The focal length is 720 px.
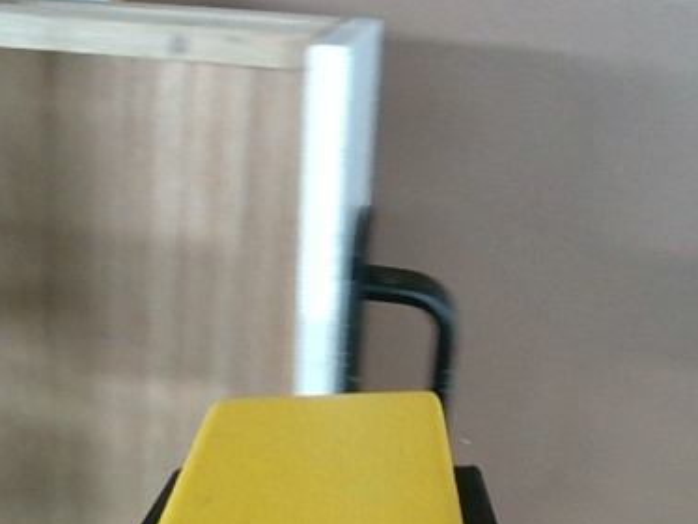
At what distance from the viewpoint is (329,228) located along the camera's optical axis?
0.181 metres

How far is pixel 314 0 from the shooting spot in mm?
338

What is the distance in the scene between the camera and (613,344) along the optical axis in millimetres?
382

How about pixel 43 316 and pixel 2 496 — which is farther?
pixel 2 496

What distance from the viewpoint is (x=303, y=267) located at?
0.611 ft

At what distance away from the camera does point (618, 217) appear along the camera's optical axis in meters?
0.356

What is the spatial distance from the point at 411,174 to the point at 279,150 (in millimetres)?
133

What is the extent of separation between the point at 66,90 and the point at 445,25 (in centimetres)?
17.5

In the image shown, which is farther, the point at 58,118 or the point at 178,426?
the point at 178,426

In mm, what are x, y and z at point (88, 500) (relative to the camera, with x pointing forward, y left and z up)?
(316, 112, -102)

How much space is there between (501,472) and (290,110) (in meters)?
0.277

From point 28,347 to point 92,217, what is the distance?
6.5 centimetres

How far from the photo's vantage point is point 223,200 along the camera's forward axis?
255 mm

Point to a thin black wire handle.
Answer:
(417, 286)

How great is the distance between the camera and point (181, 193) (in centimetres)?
25.5

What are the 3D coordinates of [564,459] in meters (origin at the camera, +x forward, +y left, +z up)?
(0.414, -0.124, -0.113)

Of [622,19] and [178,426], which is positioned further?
[622,19]

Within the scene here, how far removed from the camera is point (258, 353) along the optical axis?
27.7 cm
